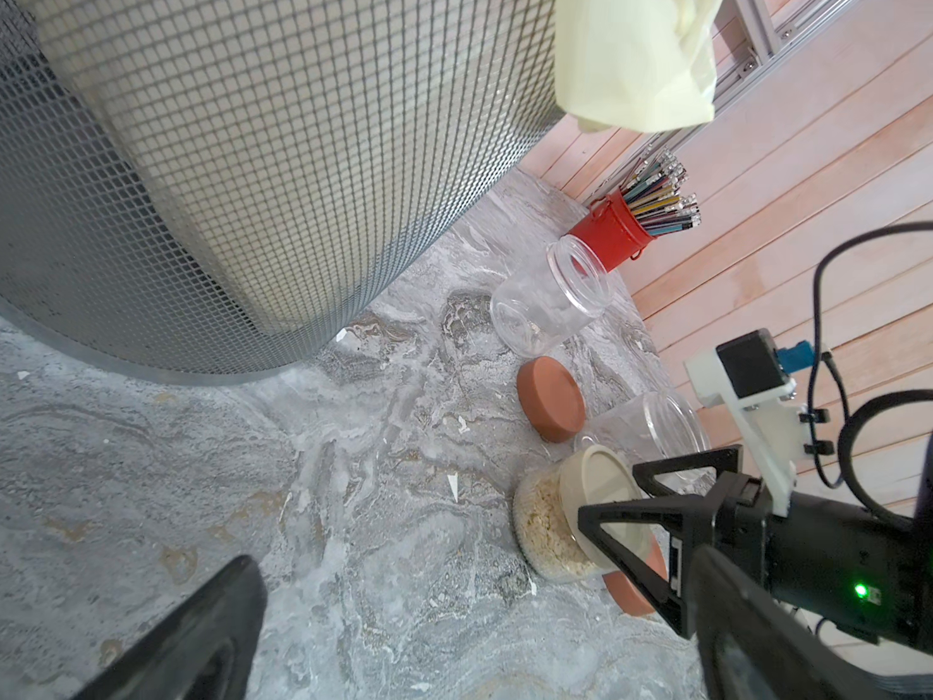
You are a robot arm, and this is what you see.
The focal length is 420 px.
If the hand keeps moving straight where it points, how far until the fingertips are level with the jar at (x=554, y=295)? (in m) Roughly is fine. 0.29 meters
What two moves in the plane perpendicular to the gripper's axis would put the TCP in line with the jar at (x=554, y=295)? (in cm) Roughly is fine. right: 7 centimeters, then down: 6 centimeters
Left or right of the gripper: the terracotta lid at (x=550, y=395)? right
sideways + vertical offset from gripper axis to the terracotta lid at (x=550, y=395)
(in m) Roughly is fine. right: 0.07 meters, then down: 0.15 meters
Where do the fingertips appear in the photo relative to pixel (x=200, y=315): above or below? below
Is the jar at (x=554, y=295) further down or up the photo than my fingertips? up
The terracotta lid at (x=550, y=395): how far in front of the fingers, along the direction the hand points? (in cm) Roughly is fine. 27 centimeters
